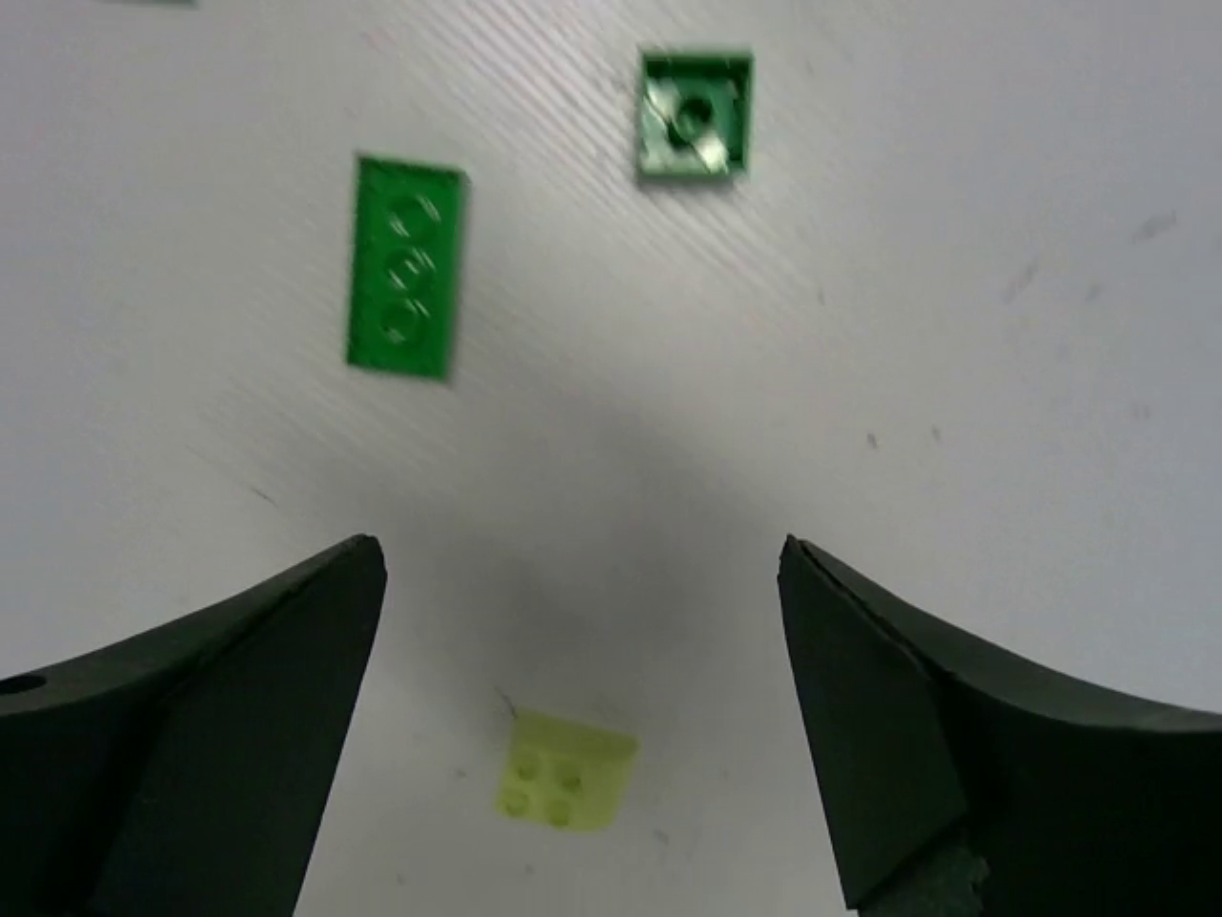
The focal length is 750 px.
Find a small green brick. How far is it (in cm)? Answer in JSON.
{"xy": [409, 205], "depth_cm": 22.8}
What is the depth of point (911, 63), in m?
0.224
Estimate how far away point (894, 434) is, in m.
0.253
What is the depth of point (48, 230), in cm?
23.5
